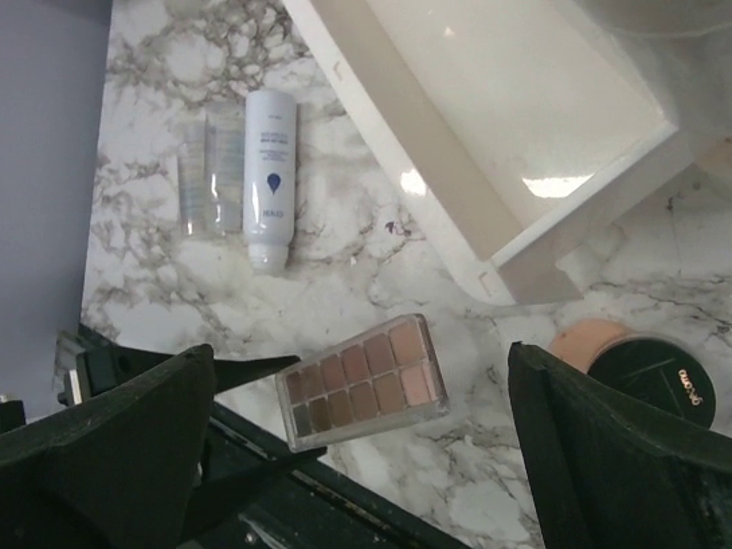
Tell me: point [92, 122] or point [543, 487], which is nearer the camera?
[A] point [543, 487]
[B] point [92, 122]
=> [A] point [543, 487]
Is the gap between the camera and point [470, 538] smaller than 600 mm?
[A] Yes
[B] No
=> [A] Yes
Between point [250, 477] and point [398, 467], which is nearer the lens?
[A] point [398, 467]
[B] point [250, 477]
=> [B] point [250, 477]
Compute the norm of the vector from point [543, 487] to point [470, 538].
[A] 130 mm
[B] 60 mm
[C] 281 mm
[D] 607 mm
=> [C] 281 mm
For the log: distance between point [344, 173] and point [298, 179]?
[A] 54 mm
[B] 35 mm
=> [A] 54 mm
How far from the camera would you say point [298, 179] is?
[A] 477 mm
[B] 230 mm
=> [A] 477 mm
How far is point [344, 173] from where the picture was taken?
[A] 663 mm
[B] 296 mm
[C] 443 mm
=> [C] 443 mm
